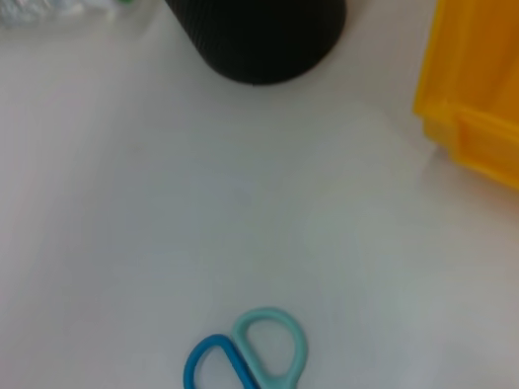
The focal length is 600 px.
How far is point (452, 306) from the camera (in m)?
0.248
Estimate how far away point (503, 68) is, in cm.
26.8
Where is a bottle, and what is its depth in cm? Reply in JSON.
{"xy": [259, 35], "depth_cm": 25.9}
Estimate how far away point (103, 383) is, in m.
0.263
